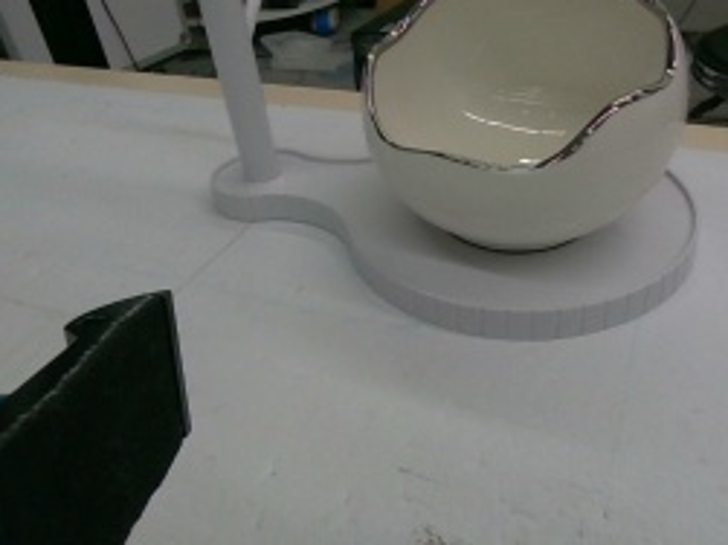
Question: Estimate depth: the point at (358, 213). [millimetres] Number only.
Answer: 315

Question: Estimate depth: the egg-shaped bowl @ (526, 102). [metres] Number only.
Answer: 0.309

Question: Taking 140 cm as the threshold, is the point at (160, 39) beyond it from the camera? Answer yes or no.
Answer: Yes

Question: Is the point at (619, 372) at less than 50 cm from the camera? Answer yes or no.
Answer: Yes

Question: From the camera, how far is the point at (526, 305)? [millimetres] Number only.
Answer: 248

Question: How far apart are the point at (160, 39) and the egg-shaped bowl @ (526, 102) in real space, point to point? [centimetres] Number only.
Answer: 273.8

